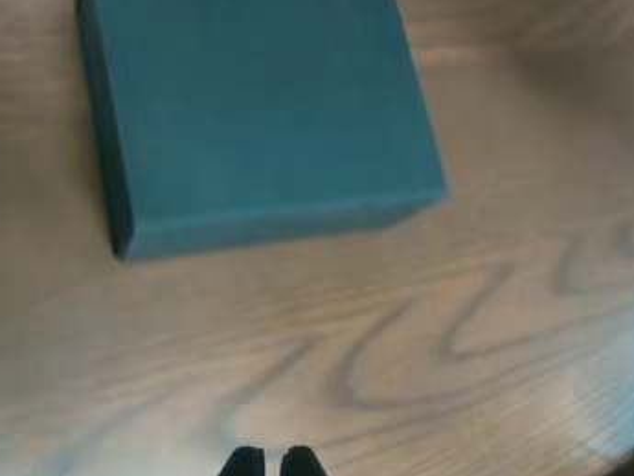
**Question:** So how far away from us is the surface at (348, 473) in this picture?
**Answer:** 41.1 centimeters.

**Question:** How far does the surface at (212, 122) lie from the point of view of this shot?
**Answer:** 33.6 centimeters.

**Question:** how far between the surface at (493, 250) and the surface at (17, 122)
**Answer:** 37.8 centimeters.

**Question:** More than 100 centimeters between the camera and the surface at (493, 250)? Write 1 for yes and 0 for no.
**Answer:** 0

